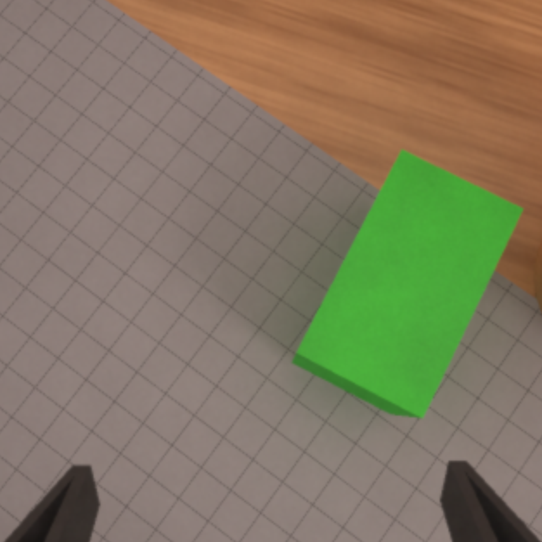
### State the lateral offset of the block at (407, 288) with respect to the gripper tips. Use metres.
Right by 0.049 metres.

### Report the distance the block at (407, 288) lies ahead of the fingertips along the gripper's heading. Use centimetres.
Approximately 7.9 centimetres.

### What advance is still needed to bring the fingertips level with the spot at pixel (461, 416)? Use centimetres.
Approximately 9.1 centimetres.

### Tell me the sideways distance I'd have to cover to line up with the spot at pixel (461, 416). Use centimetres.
Right by 8.3 centimetres.

